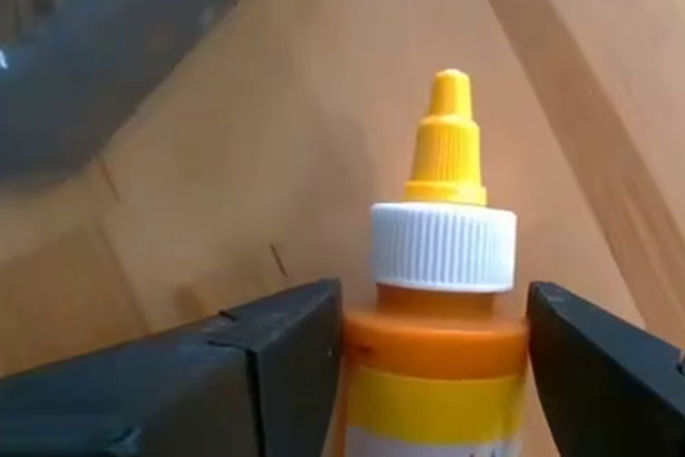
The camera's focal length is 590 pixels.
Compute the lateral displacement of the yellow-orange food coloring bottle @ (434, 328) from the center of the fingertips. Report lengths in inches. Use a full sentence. The left/right displacement of the yellow-orange food coloring bottle @ (434, 328) relative to the tool tip is 0.1 in left.
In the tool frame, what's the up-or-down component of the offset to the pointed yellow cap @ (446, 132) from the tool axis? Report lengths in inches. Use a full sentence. The end-effector-frame vertical offset from the gripper line to the pointed yellow cap @ (446, 132) comes out to 1.3 in up.
